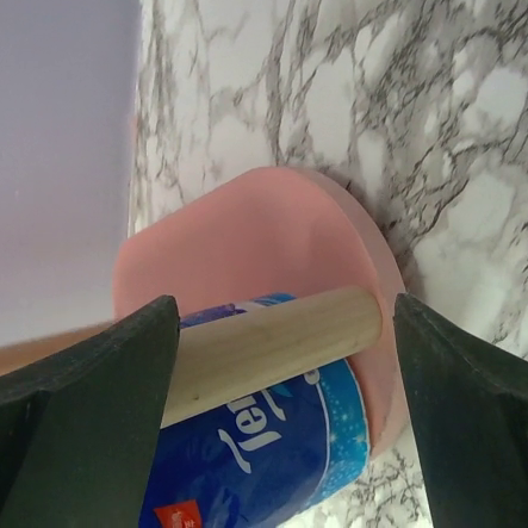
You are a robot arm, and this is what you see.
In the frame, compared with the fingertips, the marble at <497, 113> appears higher.
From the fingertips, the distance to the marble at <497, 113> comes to 11.6 cm.
